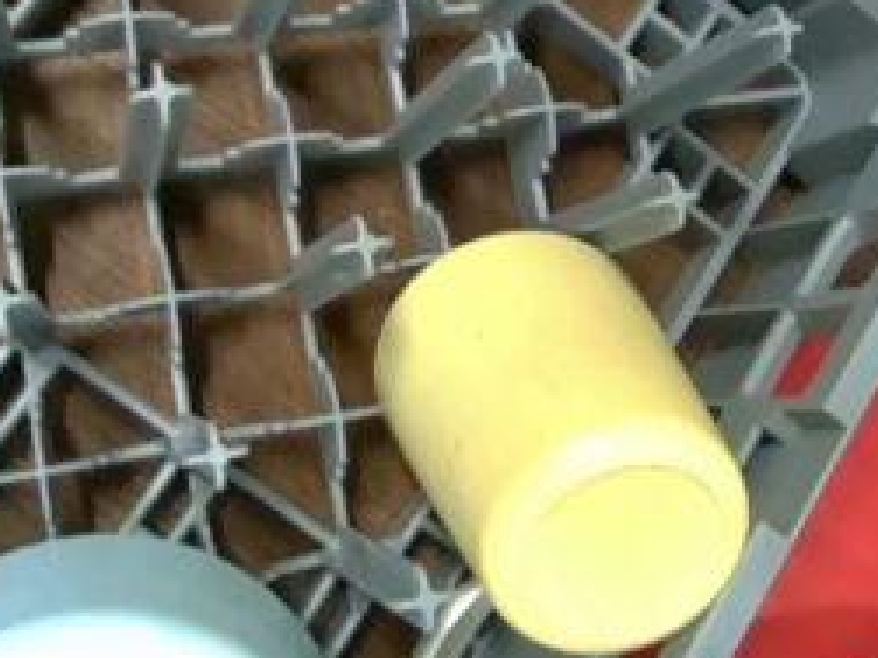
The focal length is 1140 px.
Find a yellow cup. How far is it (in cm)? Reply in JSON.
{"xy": [533, 390], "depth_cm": 23.6}
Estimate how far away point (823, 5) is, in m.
0.336
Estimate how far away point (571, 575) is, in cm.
22.9
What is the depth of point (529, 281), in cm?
26.6
